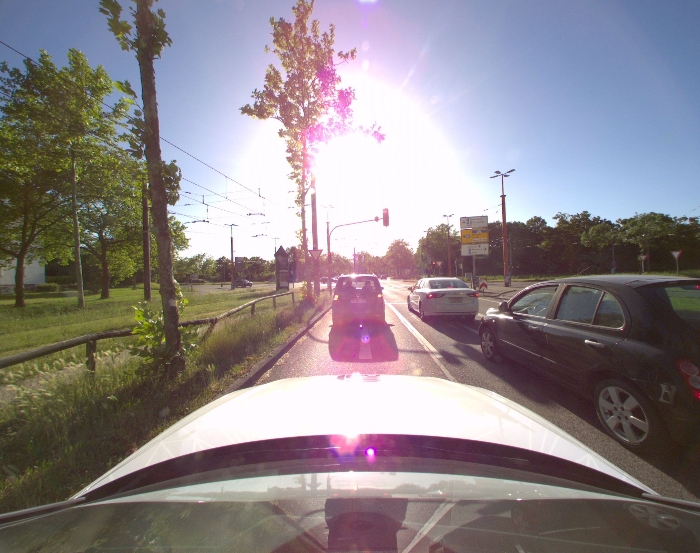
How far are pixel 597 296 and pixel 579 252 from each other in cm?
7471

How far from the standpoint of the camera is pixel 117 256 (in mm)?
29010

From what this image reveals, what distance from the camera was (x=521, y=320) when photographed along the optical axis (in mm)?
3743

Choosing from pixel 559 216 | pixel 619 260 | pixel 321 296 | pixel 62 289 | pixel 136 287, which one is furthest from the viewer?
pixel 559 216

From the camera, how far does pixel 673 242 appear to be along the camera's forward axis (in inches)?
1928

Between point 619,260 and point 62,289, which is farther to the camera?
point 619,260

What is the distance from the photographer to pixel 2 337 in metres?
7.44

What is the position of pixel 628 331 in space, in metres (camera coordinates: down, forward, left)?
(0.50, 2.36, -2.47)

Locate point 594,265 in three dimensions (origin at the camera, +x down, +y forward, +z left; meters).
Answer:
(-2.09, 56.95, -52.13)

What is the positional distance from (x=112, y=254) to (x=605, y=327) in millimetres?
38782

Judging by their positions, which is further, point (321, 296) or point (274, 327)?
point (321, 296)

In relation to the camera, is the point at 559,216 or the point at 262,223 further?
the point at 559,216

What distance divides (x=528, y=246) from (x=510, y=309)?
66431 millimetres

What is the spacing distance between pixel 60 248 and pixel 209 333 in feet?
127

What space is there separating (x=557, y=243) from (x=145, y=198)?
77003mm

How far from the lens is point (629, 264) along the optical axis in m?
54.0

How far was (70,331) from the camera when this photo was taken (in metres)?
7.50

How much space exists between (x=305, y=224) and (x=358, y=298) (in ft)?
19.5

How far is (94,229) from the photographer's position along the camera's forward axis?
22833 millimetres

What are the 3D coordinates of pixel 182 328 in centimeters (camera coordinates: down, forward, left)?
(74, 371, 243)

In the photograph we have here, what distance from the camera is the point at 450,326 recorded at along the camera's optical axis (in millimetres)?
7825

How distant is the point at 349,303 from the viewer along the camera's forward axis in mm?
8115

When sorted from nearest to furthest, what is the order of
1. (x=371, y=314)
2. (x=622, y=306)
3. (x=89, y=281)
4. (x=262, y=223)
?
(x=622, y=306) → (x=371, y=314) → (x=262, y=223) → (x=89, y=281)
